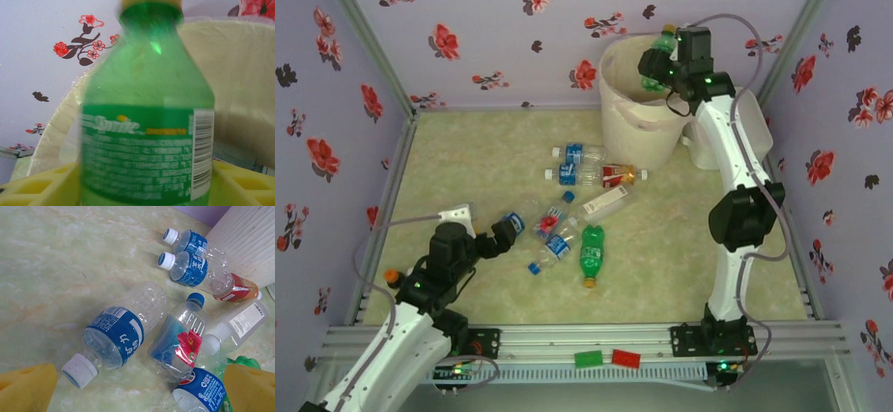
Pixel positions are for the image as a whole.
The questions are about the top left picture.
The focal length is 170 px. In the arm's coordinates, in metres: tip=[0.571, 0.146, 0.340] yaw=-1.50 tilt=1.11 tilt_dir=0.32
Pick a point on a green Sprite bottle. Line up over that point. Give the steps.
Green Sprite bottle: at (146, 129)
Spot straight below the gripper: (141, 168)
Gap right in the picture ≈ 0.019 m
Gap up in the picture ≈ 0.005 m
Picture right, in the arm's axes = (cos(yaw), sin(yaw)) = (cos(-1.50), sin(-1.50)) = (0.071, -0.997)
Picture up, in the arm's axes = (-sin(yaw), cos(yaw)) = (0.997, 0.071)
Move = gap right × picture right + gap up × picture up = 0.019 × (0.071, -0.997) + 0.005 × (0.997, 0.071) = (0.006, -0.019) m
New position = tip + move = (0.571, 0.146) + (0.006, -0.019) = (0.577, 0.127) m
Length of the move = √(0.006² + (-0.019)²) = 0.01992 m
Lined up before moving (within 0.02 m)? 0.01992 < 0.02, so yes
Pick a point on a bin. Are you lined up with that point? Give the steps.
Bin: at (245, 86)
Spot straight below the gripper: (141, 168)
Gap right in the picture ≈ 0.084 m
Gap up in the picture ≈ 0.096 m
Picture right, in the arm's axes = (cos(yaw), sin(yaw)) = (cos(-1.50), sin(-1.50)) = (0.071, -0.997)
Picture up, in the arm's axes = (-sin(yaw), cos(yaw)) = (0.997, 0.071)
Move = gap right × picture right + gap up × picture up = 0.084 × (0.071, -0.997) + 0.096 × (0.997, 0.071) = (0.102, -0.077) m
New position = tip + move = (0.571, 0.146) + (0.102, -0.077) = (0.673, 0.069) m
Length of the move = √(0.102² + (-0.077)²) = 0.128 m
Lined up (within 0.02 m)? 0.128 ≥ 0.02, so no
